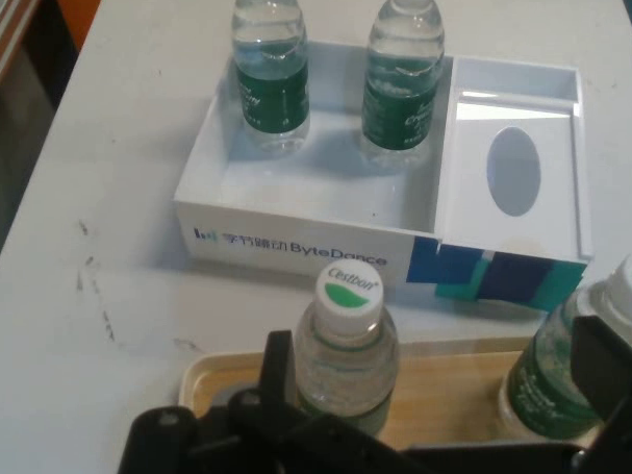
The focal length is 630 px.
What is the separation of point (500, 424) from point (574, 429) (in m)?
0.064

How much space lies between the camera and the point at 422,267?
0.476 m

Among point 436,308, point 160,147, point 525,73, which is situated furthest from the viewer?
point 160,147

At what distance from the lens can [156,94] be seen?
0.639 m

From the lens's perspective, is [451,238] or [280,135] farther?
[280,135]

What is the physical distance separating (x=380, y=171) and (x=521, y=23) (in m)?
0.273

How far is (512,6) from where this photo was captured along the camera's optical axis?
2.359ft

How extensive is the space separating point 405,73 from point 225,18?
0.306m

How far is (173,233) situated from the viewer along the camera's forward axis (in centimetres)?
54.1

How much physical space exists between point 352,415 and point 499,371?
164 millimetres

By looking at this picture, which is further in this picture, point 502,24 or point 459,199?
point 502,24

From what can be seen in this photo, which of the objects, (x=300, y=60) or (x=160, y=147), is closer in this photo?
(x=300, y=60)

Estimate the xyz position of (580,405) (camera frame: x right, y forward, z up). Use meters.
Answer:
(0.148, 0.358, -0.095)

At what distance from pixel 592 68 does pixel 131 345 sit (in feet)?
1.745

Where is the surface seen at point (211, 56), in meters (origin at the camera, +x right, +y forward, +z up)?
(-0.111, 0.672, 0.192)

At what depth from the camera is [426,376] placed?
0.467 metres

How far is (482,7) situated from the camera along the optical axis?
2.358 ft

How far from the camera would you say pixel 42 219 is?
55.0 cm

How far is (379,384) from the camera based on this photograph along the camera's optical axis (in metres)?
0.342

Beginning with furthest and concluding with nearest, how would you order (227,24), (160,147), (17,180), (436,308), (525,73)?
(17,180) → (227,24) → (160,147) → (525,73) → (436,308)

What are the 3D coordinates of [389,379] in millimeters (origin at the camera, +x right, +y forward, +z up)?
(41, 349, -79)

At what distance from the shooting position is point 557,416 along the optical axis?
1.228 ft

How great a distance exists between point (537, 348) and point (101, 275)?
0.340m
